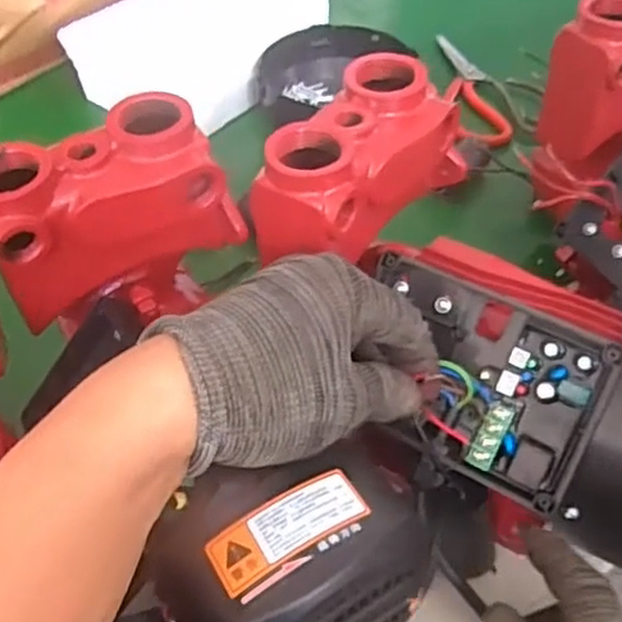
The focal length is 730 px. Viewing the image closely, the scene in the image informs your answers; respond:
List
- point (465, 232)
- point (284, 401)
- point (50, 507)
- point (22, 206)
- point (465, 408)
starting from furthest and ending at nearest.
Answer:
point (465, 232)
point (465, 408)
point (22, 206)
point (284, 401)
point (50, 507)

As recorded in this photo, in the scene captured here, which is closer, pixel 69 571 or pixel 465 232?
pixel 69 571

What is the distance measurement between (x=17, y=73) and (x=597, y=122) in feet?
1.78

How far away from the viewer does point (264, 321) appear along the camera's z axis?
278mm

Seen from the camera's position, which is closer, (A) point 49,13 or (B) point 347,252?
(B) point 347,252

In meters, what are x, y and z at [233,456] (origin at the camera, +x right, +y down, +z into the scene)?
(-0.029, 0.055, 0.275)

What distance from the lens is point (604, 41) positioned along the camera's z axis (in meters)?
0.41

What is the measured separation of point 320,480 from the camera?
1.036 ft

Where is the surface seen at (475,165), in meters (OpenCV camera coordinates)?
(0.138, -0.122, 0.617)

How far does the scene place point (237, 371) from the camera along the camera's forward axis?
0.26 meters

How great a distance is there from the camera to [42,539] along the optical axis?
22.8cm

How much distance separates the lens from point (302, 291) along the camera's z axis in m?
0.29

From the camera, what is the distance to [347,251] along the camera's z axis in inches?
14.54

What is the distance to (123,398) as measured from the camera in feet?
0.82

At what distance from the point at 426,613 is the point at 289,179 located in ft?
0.79

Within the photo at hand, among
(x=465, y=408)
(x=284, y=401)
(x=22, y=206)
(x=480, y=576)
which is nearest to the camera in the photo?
(x=284, y=401)

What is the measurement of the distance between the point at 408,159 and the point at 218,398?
172 millimetres

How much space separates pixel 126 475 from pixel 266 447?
0.182 ft

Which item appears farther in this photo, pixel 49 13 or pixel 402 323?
pixel 49 13

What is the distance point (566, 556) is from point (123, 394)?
216 mm

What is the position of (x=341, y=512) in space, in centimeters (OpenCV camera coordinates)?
(1.2, 8.4, 30.7)

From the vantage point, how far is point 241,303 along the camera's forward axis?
0.28 metres

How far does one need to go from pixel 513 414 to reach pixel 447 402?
0.03 m
